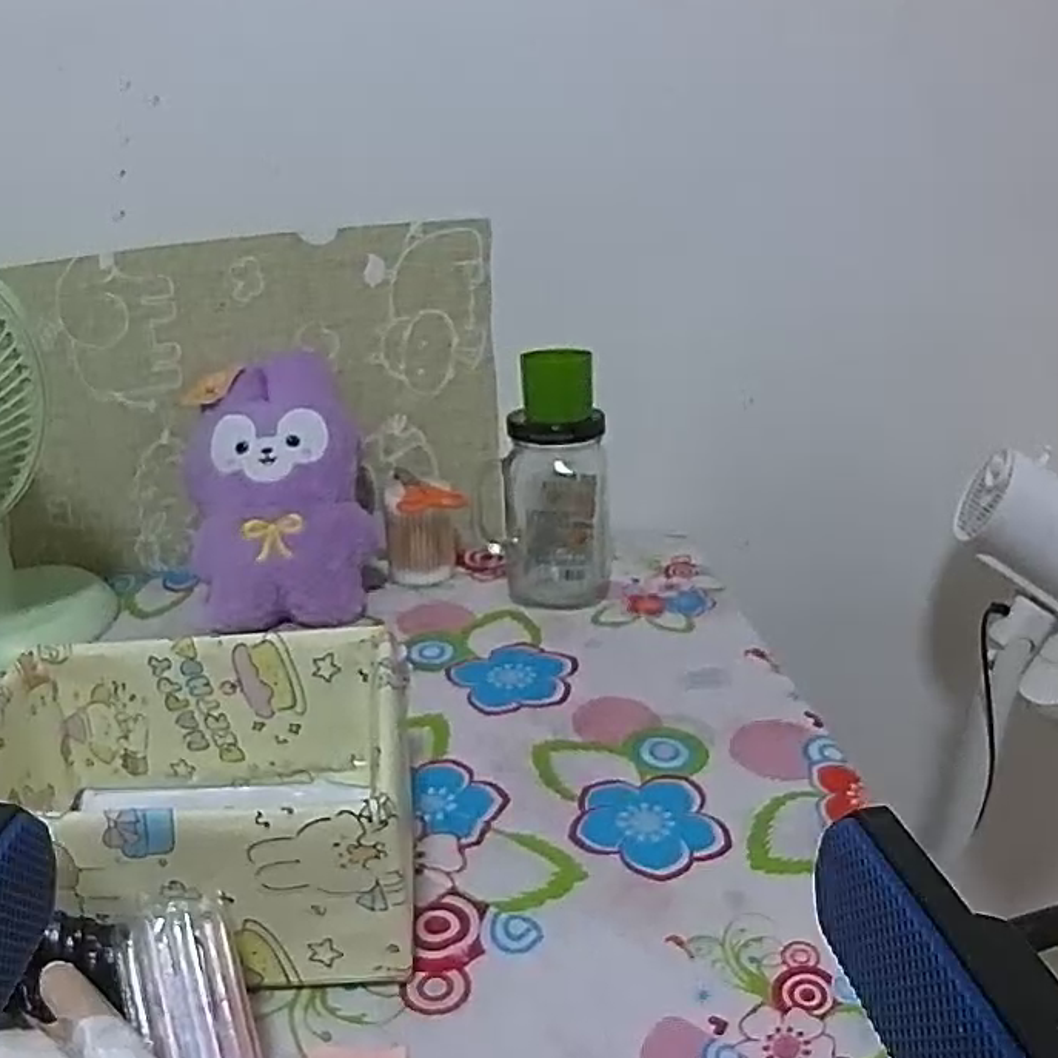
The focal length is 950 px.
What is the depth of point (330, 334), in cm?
77.7
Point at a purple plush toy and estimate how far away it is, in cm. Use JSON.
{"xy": [282, 544], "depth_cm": 69.0}
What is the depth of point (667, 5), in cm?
68.2
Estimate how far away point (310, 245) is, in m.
0.750
